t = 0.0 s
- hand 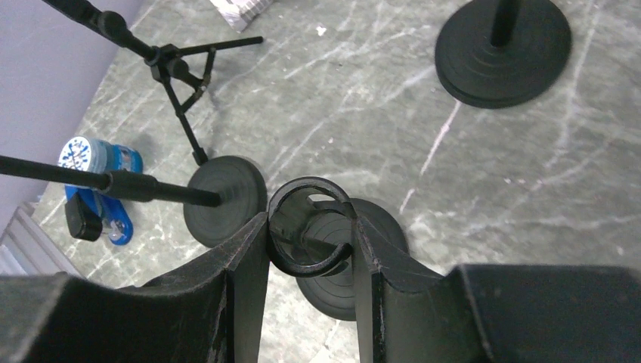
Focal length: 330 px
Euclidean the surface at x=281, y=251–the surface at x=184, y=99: 38 cm
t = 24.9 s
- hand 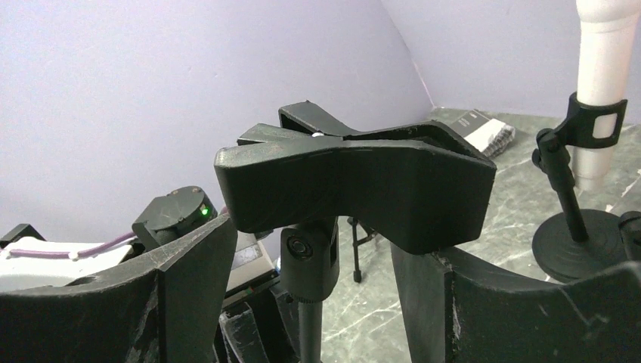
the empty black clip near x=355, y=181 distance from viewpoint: 10 cm
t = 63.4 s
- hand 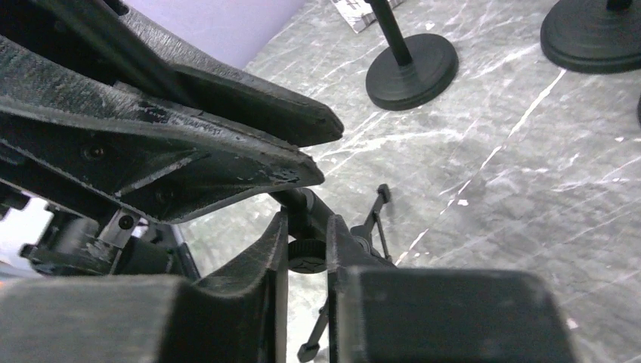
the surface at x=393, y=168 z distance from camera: 34 cm
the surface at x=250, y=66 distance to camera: 63 cm
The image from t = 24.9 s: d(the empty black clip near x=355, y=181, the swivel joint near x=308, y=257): 5 cm
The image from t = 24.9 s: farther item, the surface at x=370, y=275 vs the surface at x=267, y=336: the surface at x=370, y=275
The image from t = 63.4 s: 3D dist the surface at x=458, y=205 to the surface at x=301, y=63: 37 cm
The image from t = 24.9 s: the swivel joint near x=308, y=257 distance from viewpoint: 13 cm
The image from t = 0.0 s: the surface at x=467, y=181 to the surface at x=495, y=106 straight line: 7 cm
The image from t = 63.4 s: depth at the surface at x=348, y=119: 41 cm
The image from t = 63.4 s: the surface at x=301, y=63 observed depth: 54 cm
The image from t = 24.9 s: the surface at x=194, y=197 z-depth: 29 cm
